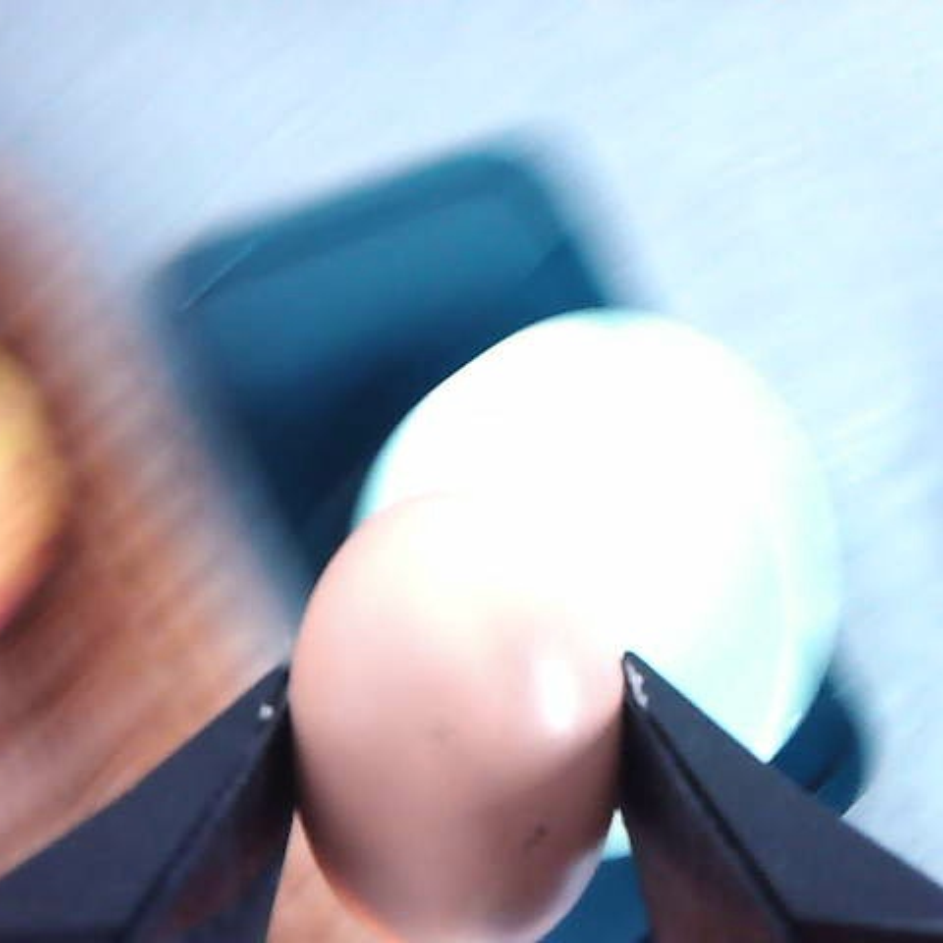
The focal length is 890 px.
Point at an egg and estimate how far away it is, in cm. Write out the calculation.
Position in the image: (454, 668)
Edges: (293, 718), (617, 718)
Apparent size = 617 - 293 = 324 px
Real size ~ 3.9 cm
Distance = focal length * real size / apparent size = 890 * 3.9 / 324 = 10.7 cm
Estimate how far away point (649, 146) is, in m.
0.381
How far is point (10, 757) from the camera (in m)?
0.229
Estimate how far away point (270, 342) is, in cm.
29.3
